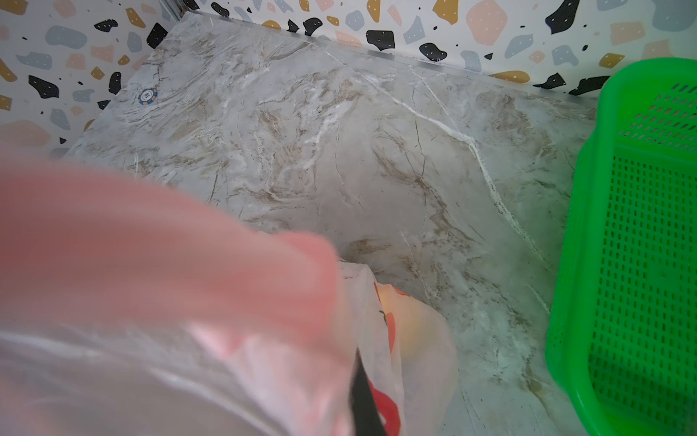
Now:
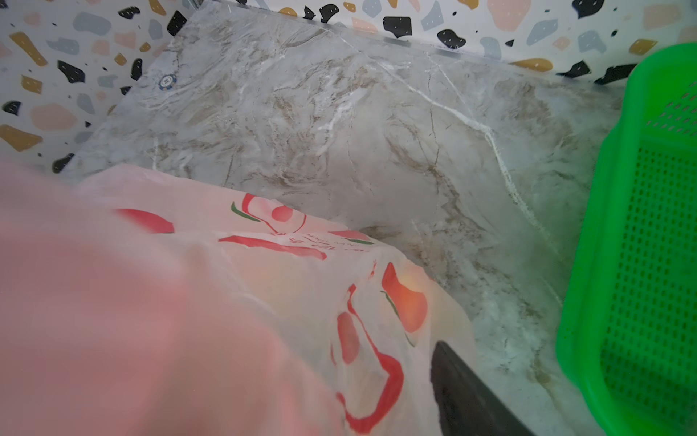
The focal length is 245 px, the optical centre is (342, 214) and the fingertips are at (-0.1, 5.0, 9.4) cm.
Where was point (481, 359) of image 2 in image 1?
[474, 370]
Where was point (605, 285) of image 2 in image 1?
[589, 293]
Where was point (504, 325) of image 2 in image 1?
[495, 334]
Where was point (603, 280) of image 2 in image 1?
[587, 287]
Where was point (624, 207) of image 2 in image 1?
[603, 217]
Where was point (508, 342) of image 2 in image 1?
[499, 352]
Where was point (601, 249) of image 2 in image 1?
[584, 259]
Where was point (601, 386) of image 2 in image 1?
[589, 391]
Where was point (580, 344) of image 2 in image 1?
[569, 355]
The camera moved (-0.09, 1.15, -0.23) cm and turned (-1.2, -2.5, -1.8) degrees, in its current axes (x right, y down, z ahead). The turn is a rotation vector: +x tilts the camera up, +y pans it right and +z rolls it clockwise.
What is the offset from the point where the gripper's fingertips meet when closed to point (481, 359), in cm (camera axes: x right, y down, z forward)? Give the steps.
Same point in image 1: (474, 370)
Lens distortion: small
With the camera's turn undone = (474, 370) rotated by (1.2, 2.5, 1.8) degrees = (481, 371)
Shift in y = 371 - 359 = 12 px
Pixels from centre = 371 - 214 = 157 px
Depth = (focal length * move down - pixels from centre * move ahead) / shift = (245 * 1.15 - 157 * (-0.23)) / 12 = (281.75 - (-36.11)) / 12 = 317.86 / 12 = 26.5 cm
Right of the camera: about 15.0 cm
Down from the camera: about 14.7 cm
Offset = (right, down, depth) - fingertips = (15.0, 14.7, 26.5) - (-0.1, 5.0, 9.4) = (15.1, 9.7, 17.1) cm
Is that point where the fingertips would close? no
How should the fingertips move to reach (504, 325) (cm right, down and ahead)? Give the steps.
Same point in image 1: (495, 334)
Lens distortion: small
With the camera's turn undone = (495, 334) rotated by (1.2, 2.5, 1.8) degrees = (505, 336)
Shift in y = 336 - 325 = 11 px
Pixels from centre = 336 - 214 = 122 px
Depth = (focal length * move down - pixels from centre * move ahead) / shift = (245 * 1.15 - 122 * (-0.23)) / 11 = (281.75 - (-28.06)) / 11 = 309.81 / 11 = 28.2 cm
Right of the camera: about 18.7 cm
Down from the camera: about 11.9 cm
Offset = (right, down, depth) - fingertips = (18.7, 11.9, 28.2) - (-0.1, 5.0, 9.4) = (18.8, 6.9, 18.8) cm
Is that point where the fingertips would close? no
